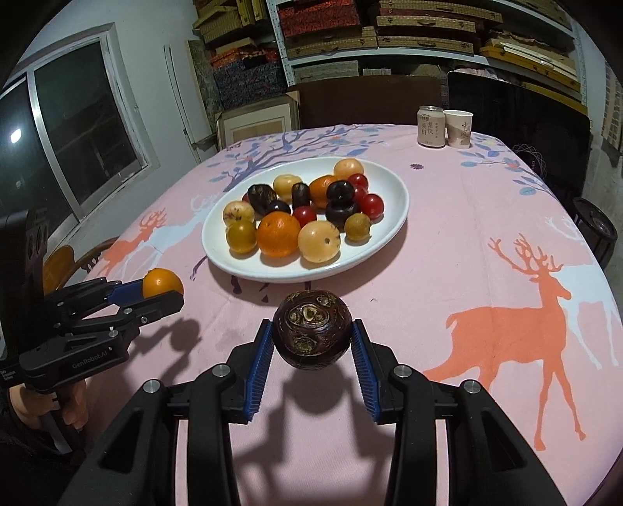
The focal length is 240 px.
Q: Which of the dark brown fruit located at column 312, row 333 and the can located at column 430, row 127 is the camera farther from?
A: The can is the farther one.
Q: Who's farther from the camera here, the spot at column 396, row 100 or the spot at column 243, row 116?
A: It would be the spot at column 243, row 116.
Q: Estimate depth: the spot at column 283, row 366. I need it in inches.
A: It's roughly 6.9 inches from the lens.
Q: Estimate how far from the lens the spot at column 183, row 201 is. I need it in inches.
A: Maybe 17.4 inches.
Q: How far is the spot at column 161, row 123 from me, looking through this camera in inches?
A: Maybe 43.0 inches.
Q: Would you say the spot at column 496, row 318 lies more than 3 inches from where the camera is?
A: yes
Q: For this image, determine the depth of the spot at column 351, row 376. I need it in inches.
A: Its depth is about 6.3 inches.
